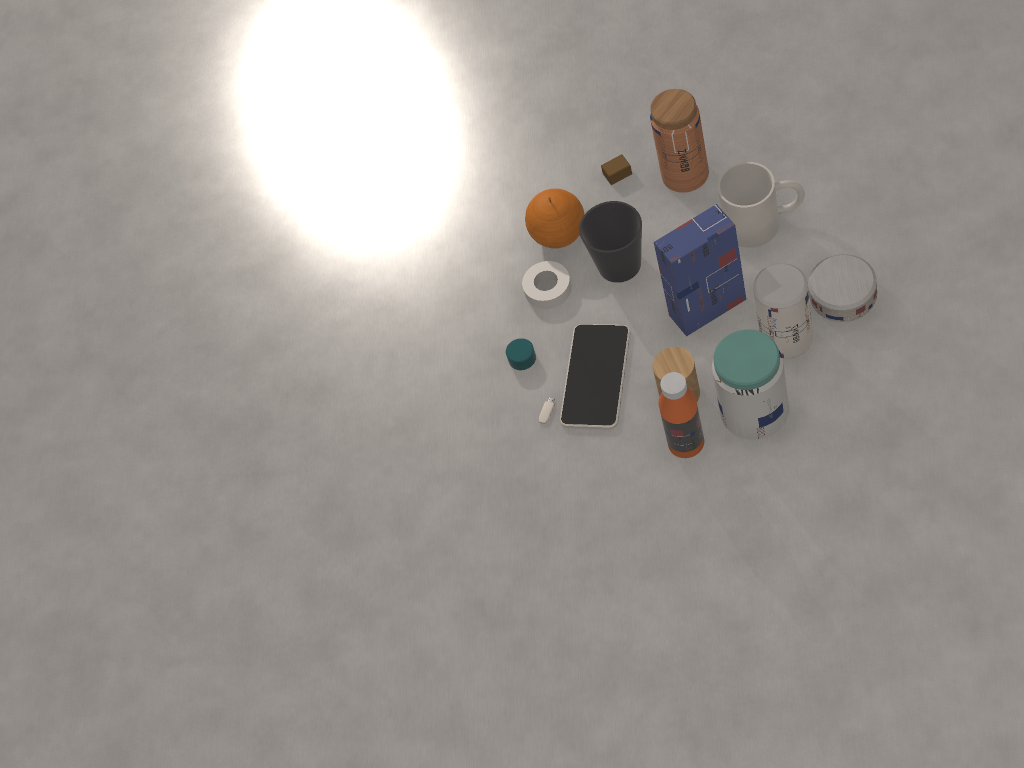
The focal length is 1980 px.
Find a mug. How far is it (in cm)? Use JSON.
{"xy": [754, 202], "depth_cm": 261.6}
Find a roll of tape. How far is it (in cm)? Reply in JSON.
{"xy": [550, 295], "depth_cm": 258.0}
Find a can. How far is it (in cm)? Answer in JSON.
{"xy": [842, 288], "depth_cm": 248.4}
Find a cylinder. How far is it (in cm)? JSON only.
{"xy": [520, 354], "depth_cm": 253.6}
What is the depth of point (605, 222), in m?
2.582
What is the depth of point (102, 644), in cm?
245.1
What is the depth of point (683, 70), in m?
2.763
